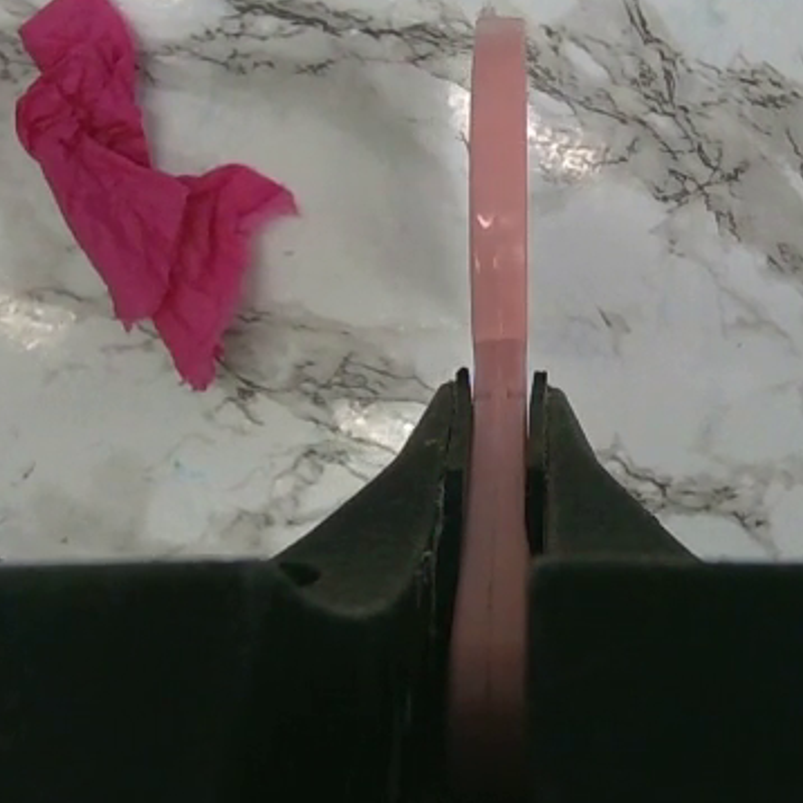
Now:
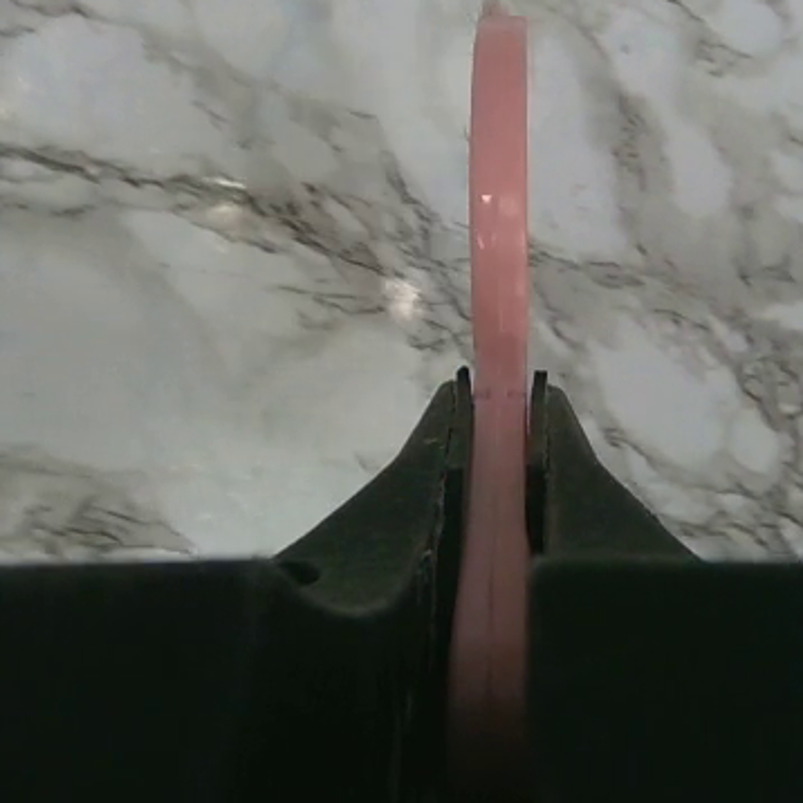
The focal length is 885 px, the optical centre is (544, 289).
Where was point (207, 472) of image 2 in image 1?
[457, 328]
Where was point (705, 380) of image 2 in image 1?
out of view
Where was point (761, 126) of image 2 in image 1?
out of view
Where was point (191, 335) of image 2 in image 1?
[436, 191]
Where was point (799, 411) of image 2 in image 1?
out of view
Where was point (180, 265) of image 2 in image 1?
[422, 119]
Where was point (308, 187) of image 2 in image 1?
[546, 29]
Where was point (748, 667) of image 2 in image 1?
on the gripper
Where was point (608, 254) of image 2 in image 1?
out of view
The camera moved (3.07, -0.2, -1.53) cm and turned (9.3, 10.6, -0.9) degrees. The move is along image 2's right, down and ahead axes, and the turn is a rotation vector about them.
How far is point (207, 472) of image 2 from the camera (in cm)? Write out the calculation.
In image 1: (457, 328)
Lens distortion: small
Corrected for the turn = (457, 328) rotated by (-9.3, -10.6, 0.9) degrees = (281, 476)
Shift in x = 281 - 207 = 74 px
Pixels from centre = 281 - 544 = -263 px
Depth = (focal length * move right - pixels from centre * move ahead) / shift = (885 * 3.07 - (-263) * (-1.53)) / 74 = (2716.95 - 402.39) / 74 = 2314.56 / 74 = 31.3 cm
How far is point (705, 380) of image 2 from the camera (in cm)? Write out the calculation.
In image 1: out of view, so can't triangulate
Depth ≈ 39.1 cm
